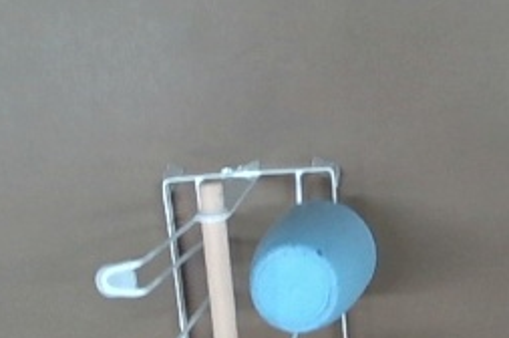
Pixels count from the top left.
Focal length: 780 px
For a 5 cm opening, is the cup narrow enough? Write 1 for yes and 0 for no.
0
How far does the camera sit from the cup? [cm]
44.8
